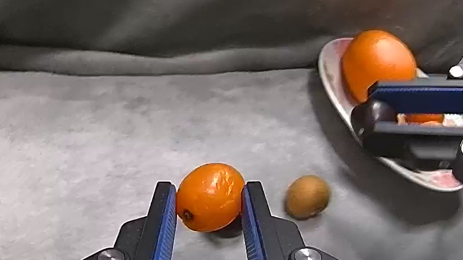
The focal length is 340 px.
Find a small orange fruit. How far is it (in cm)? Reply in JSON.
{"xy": [208, 200], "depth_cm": 11.8}
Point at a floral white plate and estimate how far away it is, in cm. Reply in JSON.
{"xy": [441, 180], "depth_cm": 21.9}
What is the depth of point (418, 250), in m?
0.19
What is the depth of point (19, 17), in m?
0.19
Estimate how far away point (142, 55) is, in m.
0.25
